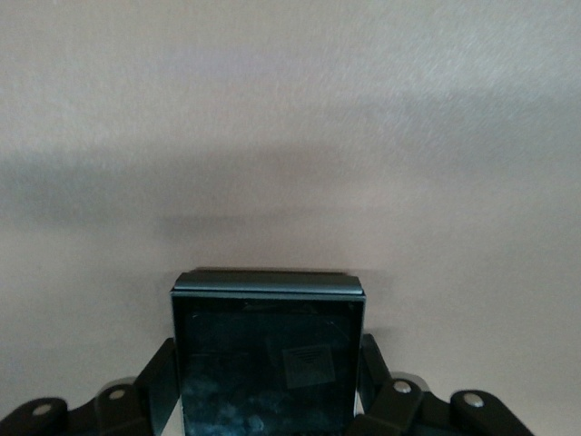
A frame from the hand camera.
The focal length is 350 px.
> Quick one: how much further out is the surface at column 485, row 384 than the black phone seen at column 268, row 349?
2 cm
> In this picture, how far from the camera is the surface at column 8, row 246?
14 cm
> Say the depth of the surface at column 106, row 202.
14 cm
> How far back from the lens is the surface at column 80, row 102?
13 cm
> does the surface at column 20, row 394 exceed 6 cm in distance from the camera
yes
> What's the depth to the surface at column 82, row 103?
13 cm
